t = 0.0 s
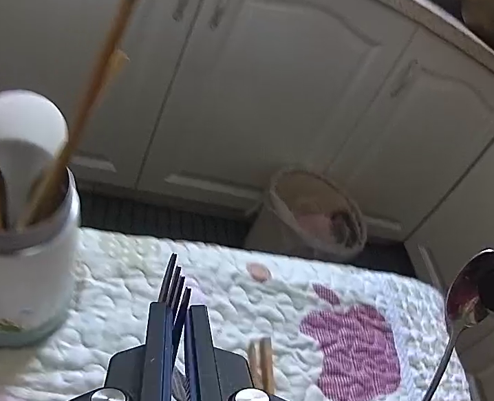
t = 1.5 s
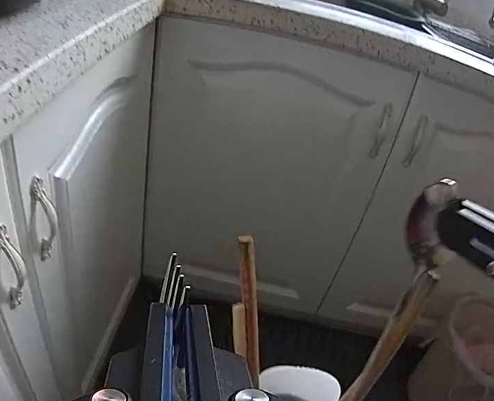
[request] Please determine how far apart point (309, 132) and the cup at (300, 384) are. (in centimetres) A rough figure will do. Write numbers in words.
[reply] Fifty-seven centimetres
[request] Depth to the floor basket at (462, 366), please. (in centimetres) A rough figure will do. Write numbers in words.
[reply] Seventy-eight centimetres
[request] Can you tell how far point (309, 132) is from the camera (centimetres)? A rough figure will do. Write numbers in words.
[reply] Seventy-six centimetres
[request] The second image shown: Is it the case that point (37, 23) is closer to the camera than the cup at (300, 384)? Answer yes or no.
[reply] No
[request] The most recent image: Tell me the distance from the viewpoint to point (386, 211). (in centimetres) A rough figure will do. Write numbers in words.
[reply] Eighty-four centimetres
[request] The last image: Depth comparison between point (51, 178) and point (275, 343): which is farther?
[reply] Point (275, 343)
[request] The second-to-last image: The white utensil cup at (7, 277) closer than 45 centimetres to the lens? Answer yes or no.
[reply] Yes
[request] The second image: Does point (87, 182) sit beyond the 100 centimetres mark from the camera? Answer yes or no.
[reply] No
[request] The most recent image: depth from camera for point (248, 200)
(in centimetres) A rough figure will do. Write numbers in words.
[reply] Eighty-seven centimetres
